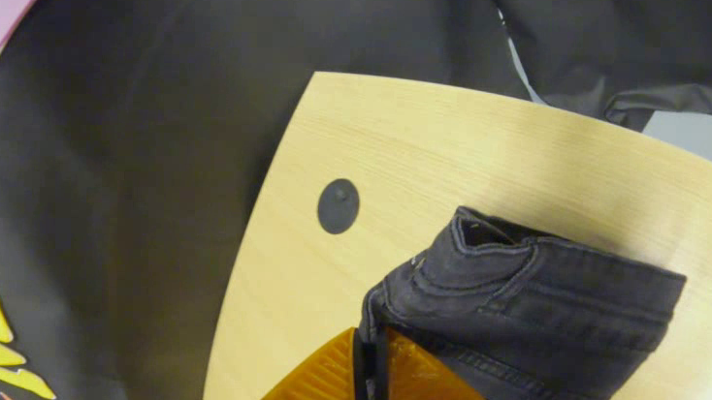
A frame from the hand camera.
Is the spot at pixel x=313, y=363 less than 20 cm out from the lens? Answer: yep
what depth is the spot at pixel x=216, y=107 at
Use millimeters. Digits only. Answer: 306
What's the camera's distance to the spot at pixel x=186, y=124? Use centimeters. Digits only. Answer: 28.9
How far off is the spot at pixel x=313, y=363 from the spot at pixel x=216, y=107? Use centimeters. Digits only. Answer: 30.7
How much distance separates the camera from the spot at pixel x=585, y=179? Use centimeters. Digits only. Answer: 16.8
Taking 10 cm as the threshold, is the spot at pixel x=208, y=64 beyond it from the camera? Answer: yep
